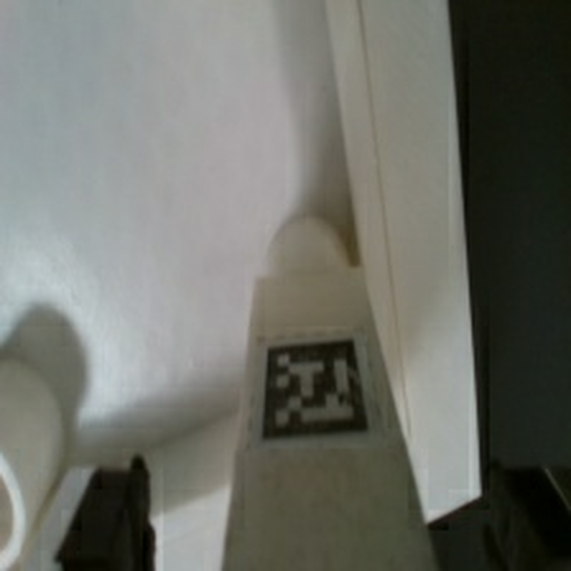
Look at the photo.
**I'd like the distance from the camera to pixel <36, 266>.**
It's roughly 13.9 centimetres from the lens.

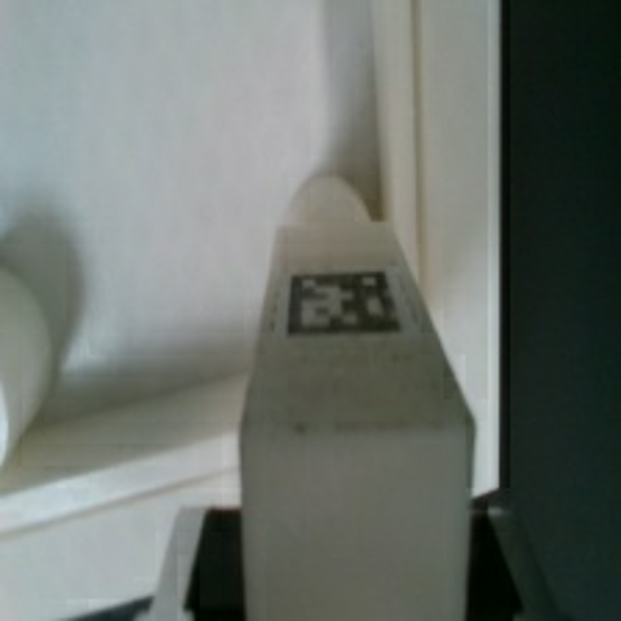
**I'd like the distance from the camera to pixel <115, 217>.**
It's roughly 14.2 centimetres from the lens.

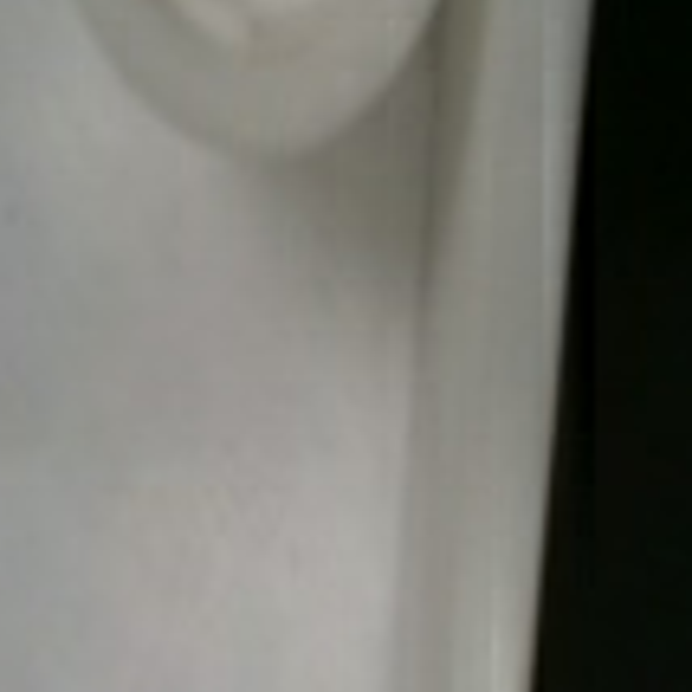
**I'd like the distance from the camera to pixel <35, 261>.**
It's roughly 11.7 centimetres from the lens.

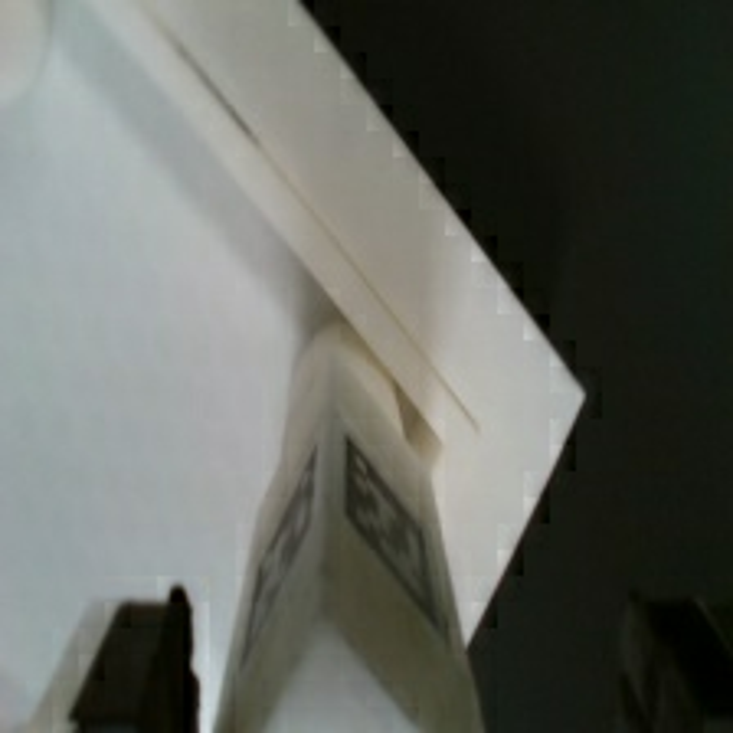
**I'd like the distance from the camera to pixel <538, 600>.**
It's roughly 17.4 centimetres from the lens.

